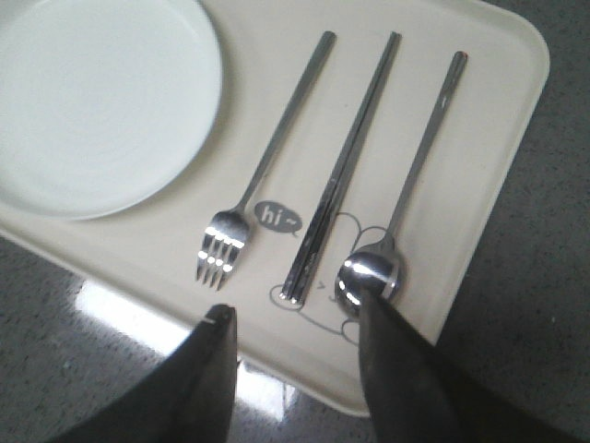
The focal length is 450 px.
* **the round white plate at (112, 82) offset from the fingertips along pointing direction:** 8.5 in.
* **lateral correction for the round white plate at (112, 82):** Left.
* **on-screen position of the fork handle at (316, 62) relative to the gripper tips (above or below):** Above.
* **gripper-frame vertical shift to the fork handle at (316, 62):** 2.3 in up.
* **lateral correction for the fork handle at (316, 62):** Right.
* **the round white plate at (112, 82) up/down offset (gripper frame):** 1.7 in up.
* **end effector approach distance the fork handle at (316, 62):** 8.6 in.
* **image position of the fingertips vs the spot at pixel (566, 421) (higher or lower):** Higher.
